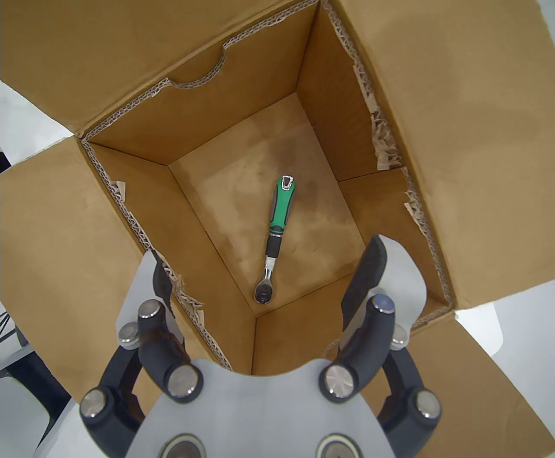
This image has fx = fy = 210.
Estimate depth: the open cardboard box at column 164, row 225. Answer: 231 millimetres.
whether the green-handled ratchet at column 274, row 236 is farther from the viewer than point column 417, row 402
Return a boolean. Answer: True
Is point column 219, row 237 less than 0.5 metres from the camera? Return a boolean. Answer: True
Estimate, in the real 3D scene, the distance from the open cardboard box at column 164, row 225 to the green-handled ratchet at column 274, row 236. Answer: 150 millimetres.
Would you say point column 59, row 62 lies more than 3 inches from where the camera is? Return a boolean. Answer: True
